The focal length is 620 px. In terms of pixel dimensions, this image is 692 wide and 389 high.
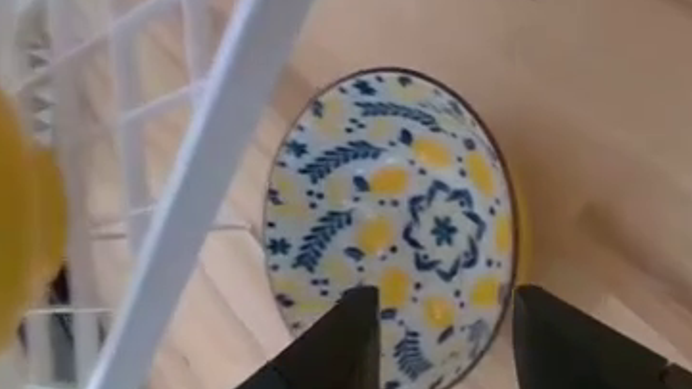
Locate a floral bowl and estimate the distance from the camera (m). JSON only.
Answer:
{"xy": [395, 230], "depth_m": 0.274}

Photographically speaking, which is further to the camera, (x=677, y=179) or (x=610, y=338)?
(x=677, y=179)

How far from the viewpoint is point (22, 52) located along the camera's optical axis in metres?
0.212

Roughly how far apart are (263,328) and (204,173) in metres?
0.231

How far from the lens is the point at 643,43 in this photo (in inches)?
8.28

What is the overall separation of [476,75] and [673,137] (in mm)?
85

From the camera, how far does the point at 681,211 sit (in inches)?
7.95

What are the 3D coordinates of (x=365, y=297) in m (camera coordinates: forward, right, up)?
(0.101, 0.003, -0.017)

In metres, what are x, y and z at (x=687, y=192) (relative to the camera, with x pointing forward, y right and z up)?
(0.201, 0.115, 0.001)

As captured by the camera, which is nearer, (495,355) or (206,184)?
(206,184)

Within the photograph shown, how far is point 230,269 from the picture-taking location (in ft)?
1.234

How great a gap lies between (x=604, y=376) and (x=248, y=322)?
310 millimetres

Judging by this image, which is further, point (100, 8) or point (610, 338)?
point (100, 8)

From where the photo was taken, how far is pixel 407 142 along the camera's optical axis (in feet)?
0.849

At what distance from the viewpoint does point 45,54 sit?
0.199 meters

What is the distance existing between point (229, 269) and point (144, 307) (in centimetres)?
22.9

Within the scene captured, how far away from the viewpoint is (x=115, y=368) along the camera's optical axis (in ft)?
0.524

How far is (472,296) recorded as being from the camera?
24.3 cm
